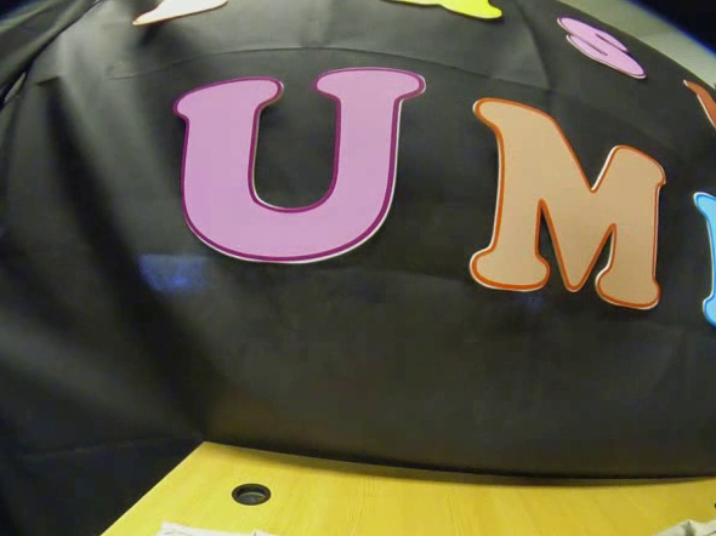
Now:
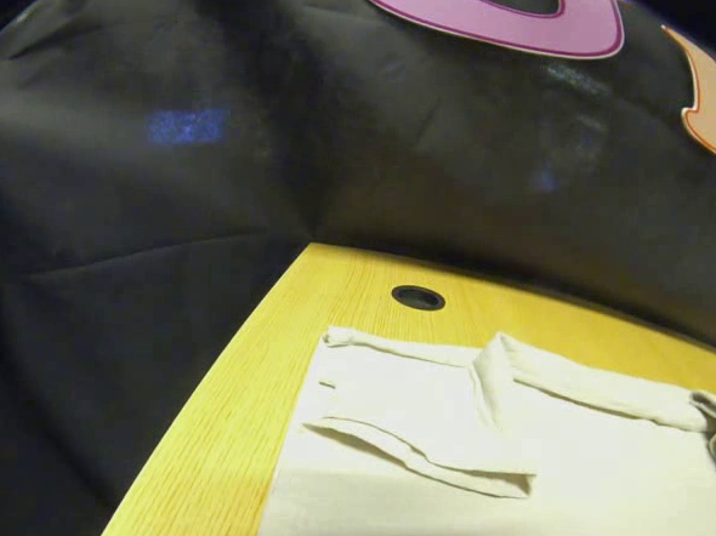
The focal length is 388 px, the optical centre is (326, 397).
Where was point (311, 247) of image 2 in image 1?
[201, 448]
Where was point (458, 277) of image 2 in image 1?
[302, 469]
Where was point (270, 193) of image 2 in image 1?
[159, 411]
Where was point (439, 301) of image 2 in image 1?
[267, 495]
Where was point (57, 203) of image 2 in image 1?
[25, 406]
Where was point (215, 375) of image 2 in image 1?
out of view
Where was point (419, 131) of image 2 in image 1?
[245, 362]
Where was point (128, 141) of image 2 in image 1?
[64, 369]
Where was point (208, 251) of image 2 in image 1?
[124, 451]
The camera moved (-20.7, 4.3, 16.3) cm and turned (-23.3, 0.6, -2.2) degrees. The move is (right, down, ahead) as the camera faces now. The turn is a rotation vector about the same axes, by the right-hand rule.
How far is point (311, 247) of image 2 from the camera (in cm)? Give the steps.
Same point in image 1: (201, 448)
Lens distortion: too large to triangulate
Estimated depth ≈ 44.5 cm
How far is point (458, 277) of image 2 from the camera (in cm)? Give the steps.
Same point in image 1: (302, 469)
Lens distortion: too large to triangulate
Estimated depth ≈ 42.9 cm
